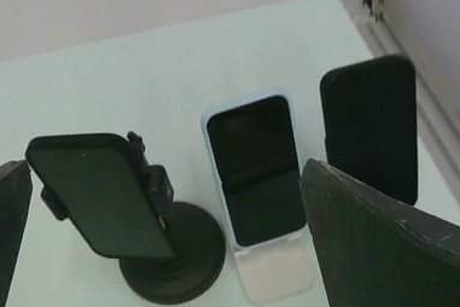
**Question:** With respect to the phone stand located at (178, 277), where is the black phone located at (88, 173) in depth from the camera: closer or farther? Return JSON.
**Answer:** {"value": "closer"}

**Question:** To reach the black phone located at (88, 173) in this image, which way should the phone stand located at (178, 277) go vertically? Return JSON.
**Answer:** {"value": "up"}

**Question:** If I nudge the gripper to the left, will it move away from the black phone located at (88, 173)? Return JSON.
**Answer:** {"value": false}

**Question:** is the phone stand located at (178, 277) left of my fingertips? Return JSON.
**Answer:** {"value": false}

